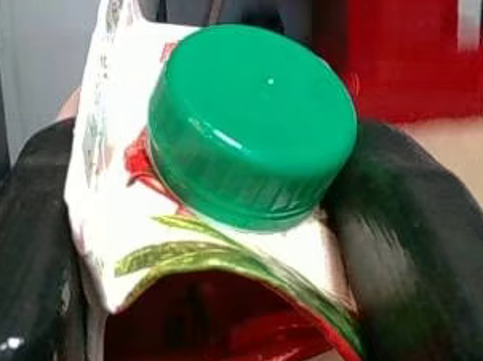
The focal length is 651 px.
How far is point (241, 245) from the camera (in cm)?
7.6
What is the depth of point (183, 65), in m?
0.081
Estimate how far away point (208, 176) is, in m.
0.075
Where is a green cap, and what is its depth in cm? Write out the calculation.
Pixel: (251, 124)
Endpoints: (159, 76), (335, 177)
Size in pixels = √((335 − 159)² + (177 − 76)²) = 203 px
Real size ≈ 2.4 cm
Distance from the camera = focal length × real size / size in pixels = 651 × 2.4 / 203 = 7.7 cm
